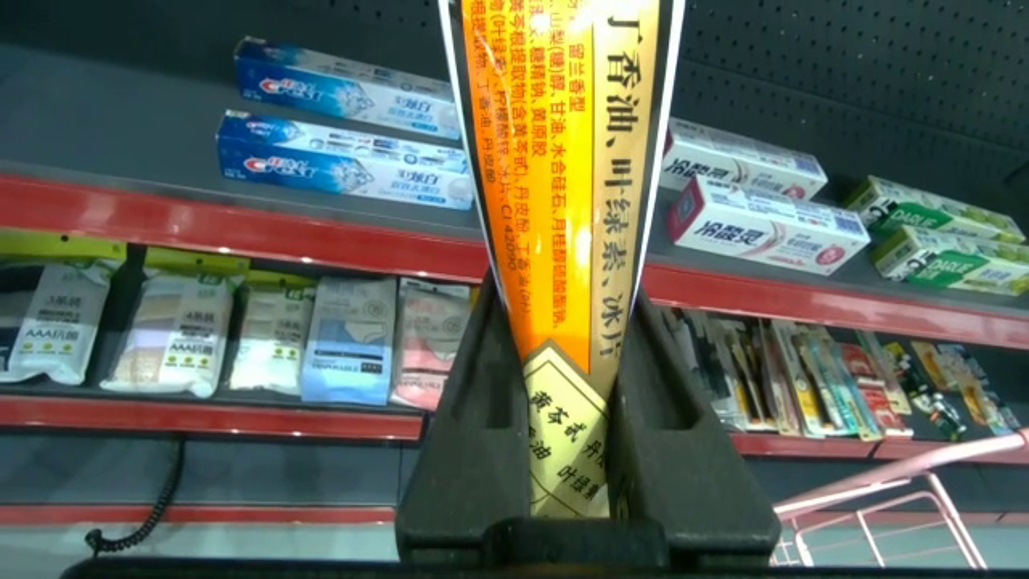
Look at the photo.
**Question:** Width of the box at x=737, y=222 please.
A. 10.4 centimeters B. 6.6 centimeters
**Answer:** B

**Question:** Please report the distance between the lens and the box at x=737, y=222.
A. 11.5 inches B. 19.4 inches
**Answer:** B

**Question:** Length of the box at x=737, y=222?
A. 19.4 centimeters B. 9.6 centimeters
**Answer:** A

